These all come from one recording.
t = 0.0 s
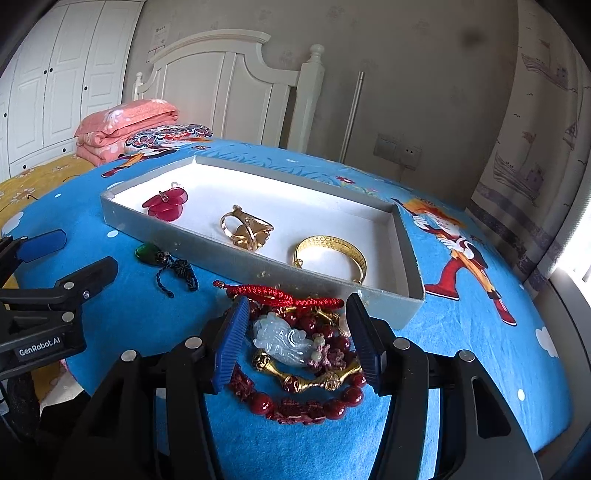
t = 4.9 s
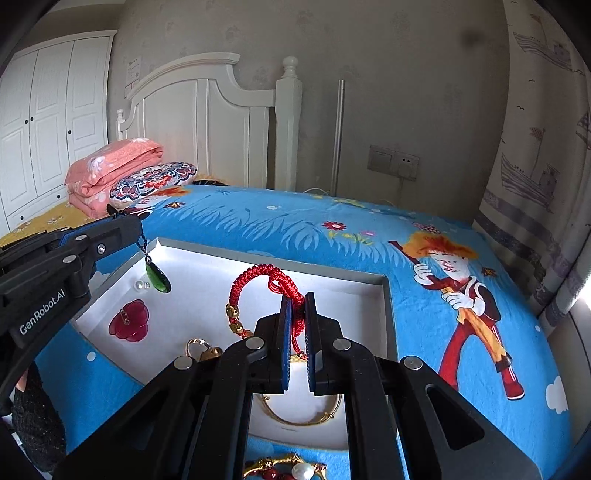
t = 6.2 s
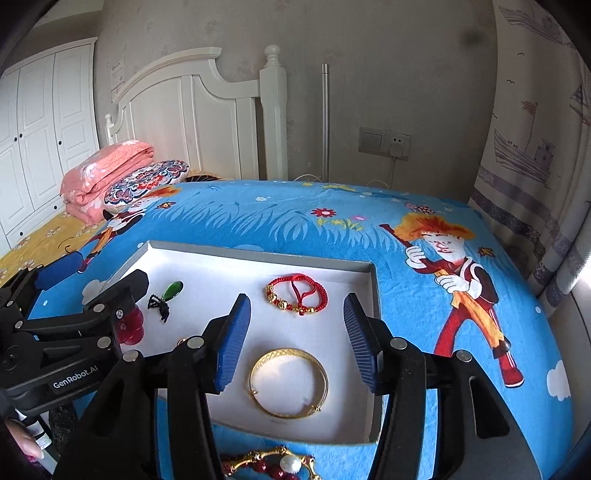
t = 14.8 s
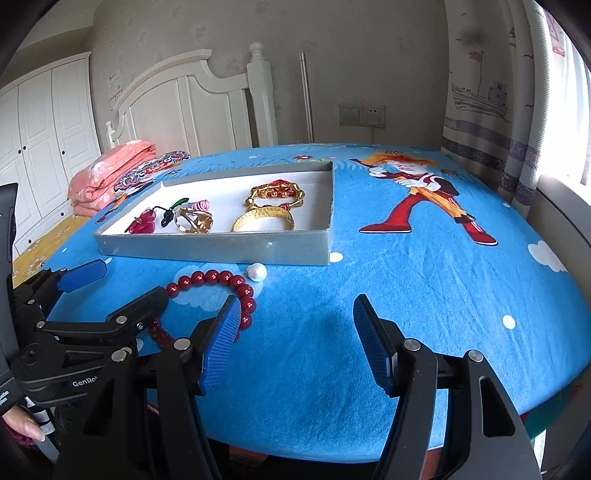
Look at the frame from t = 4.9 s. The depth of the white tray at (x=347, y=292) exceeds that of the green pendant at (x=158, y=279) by 7.7 centimetres.
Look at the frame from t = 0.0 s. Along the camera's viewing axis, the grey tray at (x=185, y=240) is 15.4 centimetres out.
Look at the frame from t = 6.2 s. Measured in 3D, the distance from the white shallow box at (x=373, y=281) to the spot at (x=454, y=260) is 16.6 centimetres.
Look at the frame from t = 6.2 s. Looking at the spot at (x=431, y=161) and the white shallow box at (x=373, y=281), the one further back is the spot at (x=431, y=161).
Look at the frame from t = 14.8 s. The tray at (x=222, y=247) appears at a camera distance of 17.7 centimetres.
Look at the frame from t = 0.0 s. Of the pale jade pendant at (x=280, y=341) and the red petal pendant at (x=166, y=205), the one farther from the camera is the red petal pendant.
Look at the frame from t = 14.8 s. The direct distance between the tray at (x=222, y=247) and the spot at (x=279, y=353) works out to 9.8 centimetres.
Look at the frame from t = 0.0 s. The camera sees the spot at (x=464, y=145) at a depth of 61.0 centimetres.
